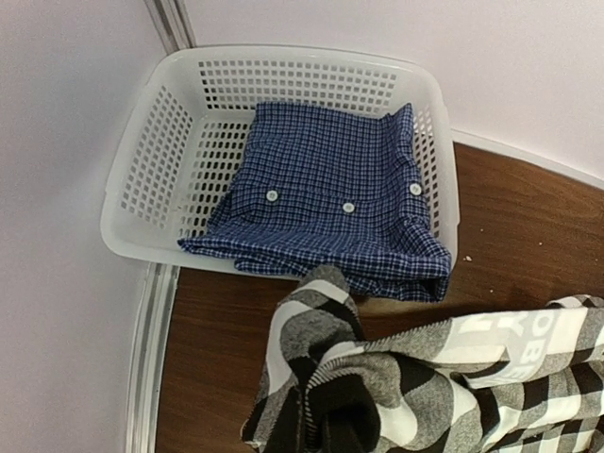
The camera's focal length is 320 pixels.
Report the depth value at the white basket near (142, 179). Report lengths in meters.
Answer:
0.318 m or so.
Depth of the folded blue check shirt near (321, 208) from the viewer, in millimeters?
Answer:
Approximately 356 mm.
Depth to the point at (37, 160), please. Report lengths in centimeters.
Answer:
18.5 cm from the camera.
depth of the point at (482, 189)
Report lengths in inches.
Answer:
Somewhere near 16.0 in.
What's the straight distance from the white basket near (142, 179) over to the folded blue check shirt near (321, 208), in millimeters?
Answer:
207 mm
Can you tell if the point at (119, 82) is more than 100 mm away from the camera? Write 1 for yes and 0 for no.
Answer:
1
